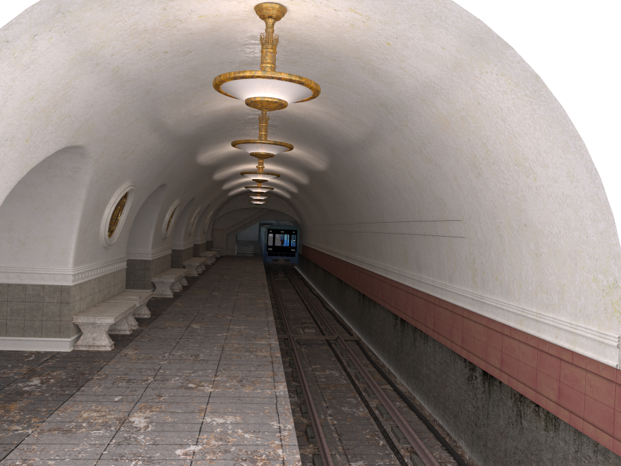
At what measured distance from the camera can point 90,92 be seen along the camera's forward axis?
18.2 ft

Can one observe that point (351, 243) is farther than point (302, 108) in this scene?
Yes

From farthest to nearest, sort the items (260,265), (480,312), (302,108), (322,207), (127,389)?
(260,265) → (322,207) → (302,108) → (480,312) → (127,389)

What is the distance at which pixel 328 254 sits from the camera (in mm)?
21487

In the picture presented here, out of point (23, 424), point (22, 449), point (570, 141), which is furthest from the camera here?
point (23, 424)

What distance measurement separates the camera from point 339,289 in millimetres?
18900

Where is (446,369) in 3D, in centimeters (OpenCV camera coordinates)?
(210, 212, 833)

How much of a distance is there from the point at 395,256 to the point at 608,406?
268 inches

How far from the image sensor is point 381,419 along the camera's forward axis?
8600 mm

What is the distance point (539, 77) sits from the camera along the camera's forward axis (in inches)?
161

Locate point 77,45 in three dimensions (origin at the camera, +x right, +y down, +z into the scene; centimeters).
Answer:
(-198, -159, 456)

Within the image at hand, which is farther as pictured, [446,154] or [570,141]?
[446,154]

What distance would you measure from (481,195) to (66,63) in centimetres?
458

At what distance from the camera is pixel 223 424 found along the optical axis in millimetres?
5312

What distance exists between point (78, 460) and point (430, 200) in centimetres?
578

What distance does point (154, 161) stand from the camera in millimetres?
10103

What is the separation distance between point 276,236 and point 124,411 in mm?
28499

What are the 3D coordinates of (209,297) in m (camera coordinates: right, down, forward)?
(-2.72, 1.73, 14.51)

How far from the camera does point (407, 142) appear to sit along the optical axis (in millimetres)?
7513

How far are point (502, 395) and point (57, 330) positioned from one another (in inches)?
245

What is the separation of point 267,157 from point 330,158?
12.4ft

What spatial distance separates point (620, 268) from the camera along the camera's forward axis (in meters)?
4.20

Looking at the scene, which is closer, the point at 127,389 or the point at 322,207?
the point at 127,389
